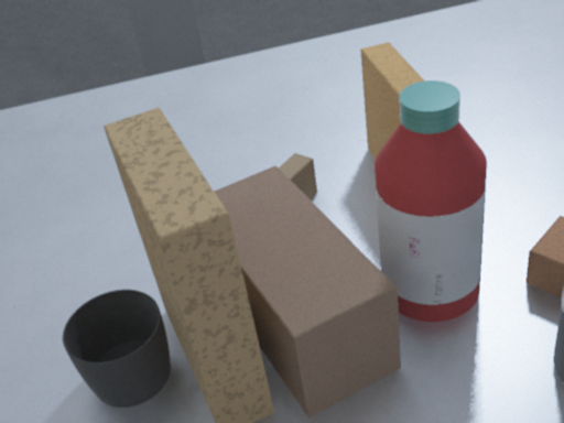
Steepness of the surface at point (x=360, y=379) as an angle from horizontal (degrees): 90 deg
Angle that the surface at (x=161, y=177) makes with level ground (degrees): 0 deg
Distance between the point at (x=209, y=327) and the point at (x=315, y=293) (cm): 6.0 centimetres
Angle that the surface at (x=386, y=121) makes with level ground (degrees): 90 deg
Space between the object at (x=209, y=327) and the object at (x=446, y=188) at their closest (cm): 9.3 centimetres
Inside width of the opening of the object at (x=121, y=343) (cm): 5.2 centimetres
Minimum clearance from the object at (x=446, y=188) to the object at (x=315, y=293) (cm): 2.2 centimetres
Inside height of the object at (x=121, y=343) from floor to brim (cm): 3.9 centimetres
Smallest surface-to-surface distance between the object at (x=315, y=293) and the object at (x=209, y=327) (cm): 0.6 centimetres
